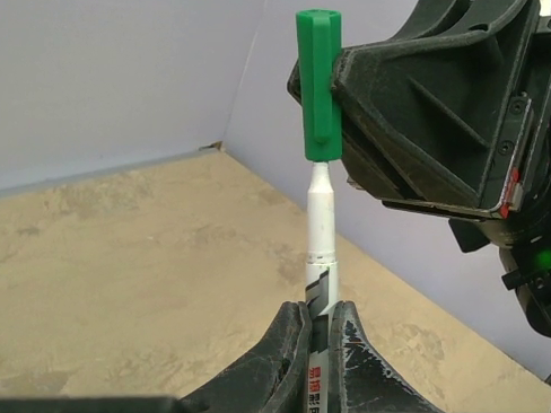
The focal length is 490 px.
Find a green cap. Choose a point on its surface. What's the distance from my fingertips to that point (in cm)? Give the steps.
Where the fingertips would meet: at (324, 310), depth ≈ 14.8 cm
Green cap: at (316, 23), depth ≈ 12.6 cm
Forward = object depth - fingertip depth = 12.6 - 14.8 = -2.2 cm
Right of the fingertips ≈ -0.1 cm
Down from the fingertips ≈ -7.8 cm
Total distance = sqrt(forward^2 + right^2 + down^2) = sqrt((-2.2)^2 + (-0.1)^2 + (-7.8)^2) = 8.1 cm
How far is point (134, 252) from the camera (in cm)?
61.0
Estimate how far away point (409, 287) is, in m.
0.798
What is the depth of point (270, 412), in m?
0.067
